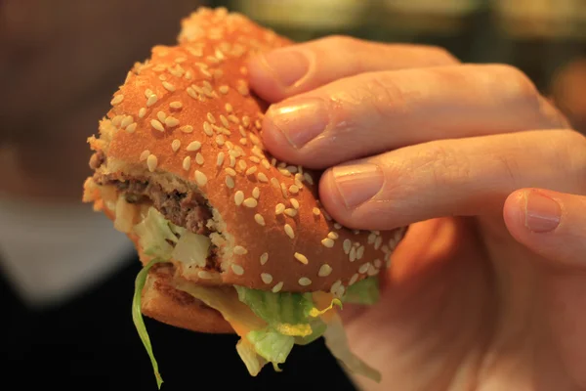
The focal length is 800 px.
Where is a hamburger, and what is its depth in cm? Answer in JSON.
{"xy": [224, 204], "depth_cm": 19.5}
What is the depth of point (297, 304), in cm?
21.1
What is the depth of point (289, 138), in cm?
20.7
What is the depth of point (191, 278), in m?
0.207
